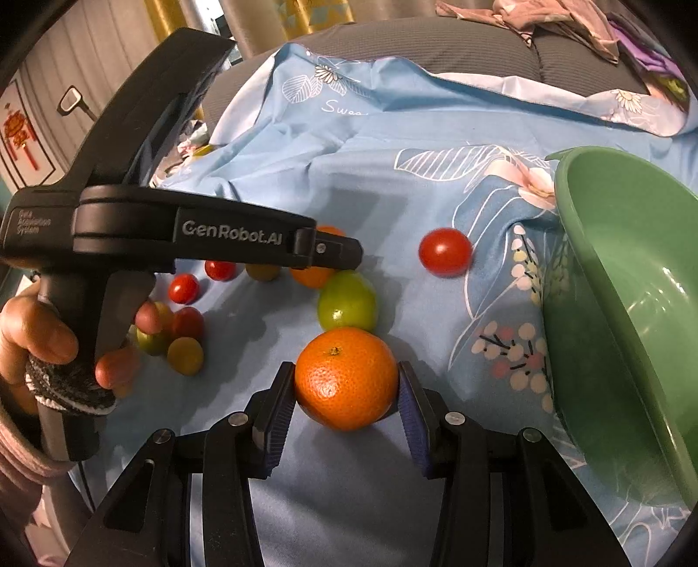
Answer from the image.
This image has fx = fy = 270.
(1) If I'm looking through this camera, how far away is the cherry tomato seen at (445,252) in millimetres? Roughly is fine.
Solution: 141
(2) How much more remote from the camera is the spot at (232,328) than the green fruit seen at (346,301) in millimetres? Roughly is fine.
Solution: 40
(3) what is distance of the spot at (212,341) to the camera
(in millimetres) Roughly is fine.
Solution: 175
